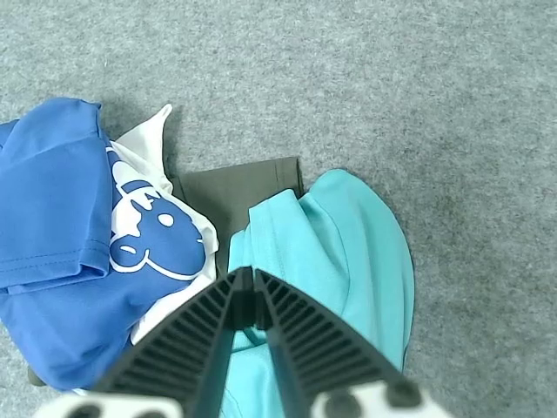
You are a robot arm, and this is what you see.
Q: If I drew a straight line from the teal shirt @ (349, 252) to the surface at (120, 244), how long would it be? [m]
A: 0.148 m
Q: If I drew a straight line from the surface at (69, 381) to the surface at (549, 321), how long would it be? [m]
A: 0.315 m
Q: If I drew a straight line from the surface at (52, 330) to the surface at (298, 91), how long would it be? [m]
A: 0.234 m
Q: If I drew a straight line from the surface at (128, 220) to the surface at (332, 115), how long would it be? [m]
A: 0.171 m
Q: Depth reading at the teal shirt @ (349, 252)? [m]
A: 0.271 m
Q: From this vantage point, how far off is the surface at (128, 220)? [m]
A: 0.247 m
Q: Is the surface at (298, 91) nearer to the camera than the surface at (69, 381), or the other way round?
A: the surface at (69, 381)
